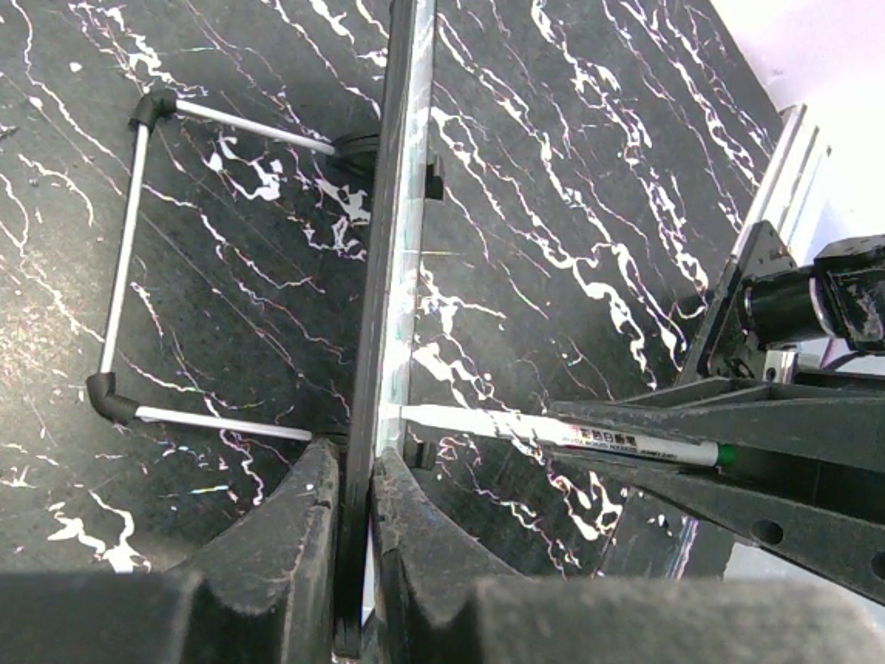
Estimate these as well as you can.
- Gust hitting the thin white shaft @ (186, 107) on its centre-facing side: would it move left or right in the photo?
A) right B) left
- B
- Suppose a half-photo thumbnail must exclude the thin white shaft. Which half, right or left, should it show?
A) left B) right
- B
